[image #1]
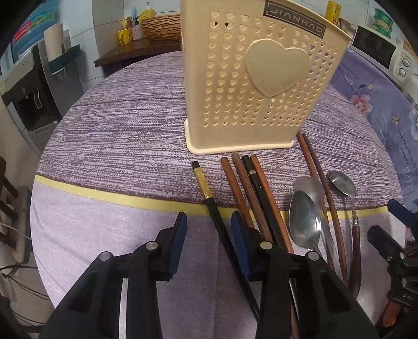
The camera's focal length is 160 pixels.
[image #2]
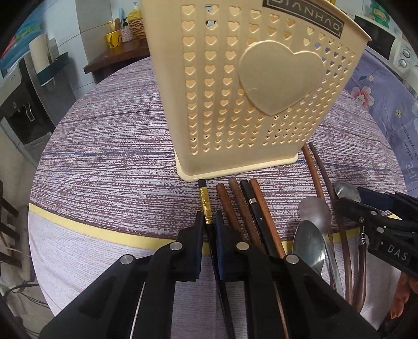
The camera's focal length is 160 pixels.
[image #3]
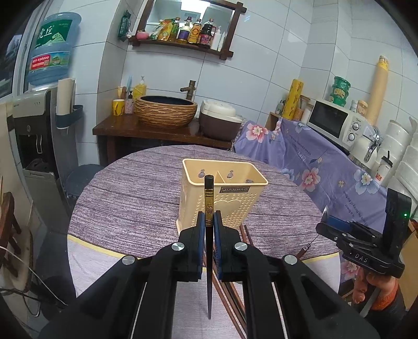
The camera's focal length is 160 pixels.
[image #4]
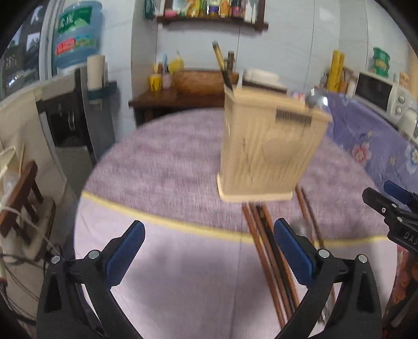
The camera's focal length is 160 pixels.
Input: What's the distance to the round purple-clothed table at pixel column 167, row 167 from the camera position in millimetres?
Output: 297
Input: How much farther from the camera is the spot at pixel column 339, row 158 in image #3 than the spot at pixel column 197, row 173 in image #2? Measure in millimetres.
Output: 516
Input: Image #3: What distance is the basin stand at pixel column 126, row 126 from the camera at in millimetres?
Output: 759
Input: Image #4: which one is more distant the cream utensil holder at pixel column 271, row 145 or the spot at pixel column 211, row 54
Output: spot at pixel column 211, row 54
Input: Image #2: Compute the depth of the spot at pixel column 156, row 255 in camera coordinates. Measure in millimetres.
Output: 68
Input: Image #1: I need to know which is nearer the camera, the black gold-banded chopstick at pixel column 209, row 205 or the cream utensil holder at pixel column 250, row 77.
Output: cream utensil holder
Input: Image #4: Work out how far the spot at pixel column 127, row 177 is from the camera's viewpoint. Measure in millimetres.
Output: 265
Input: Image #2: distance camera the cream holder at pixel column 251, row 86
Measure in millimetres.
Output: 71
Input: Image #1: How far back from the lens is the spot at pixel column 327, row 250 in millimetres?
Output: 113
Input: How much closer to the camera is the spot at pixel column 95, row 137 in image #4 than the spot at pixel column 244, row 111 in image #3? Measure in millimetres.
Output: 591
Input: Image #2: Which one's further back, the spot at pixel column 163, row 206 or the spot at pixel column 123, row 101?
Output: spot at pixel column 123, row 101
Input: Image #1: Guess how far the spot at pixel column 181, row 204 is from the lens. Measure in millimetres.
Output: 134
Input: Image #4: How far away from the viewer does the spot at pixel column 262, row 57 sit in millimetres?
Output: 901
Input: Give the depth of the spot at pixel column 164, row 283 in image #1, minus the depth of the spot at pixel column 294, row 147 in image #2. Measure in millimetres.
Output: -40
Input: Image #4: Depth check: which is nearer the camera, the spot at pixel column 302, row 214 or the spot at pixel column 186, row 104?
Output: spot at pixel column 302, row 214
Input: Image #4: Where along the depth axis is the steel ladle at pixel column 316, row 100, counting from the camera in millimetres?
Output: 182
